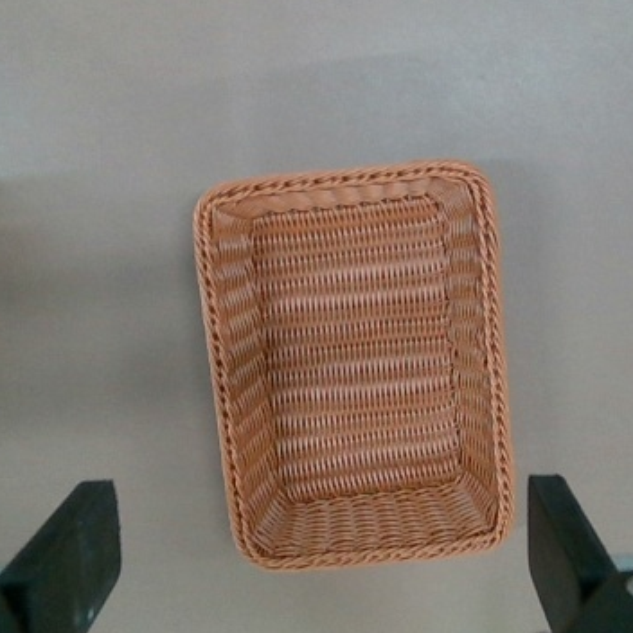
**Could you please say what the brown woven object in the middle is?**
It is a rectangular wicker-style basket.

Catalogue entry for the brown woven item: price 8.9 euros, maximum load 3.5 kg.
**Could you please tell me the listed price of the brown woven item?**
Its listed price is 8.9 euros.

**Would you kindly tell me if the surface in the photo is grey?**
Yes, it is.

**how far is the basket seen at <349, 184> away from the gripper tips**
0.422 meters.

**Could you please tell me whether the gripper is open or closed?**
It is open.

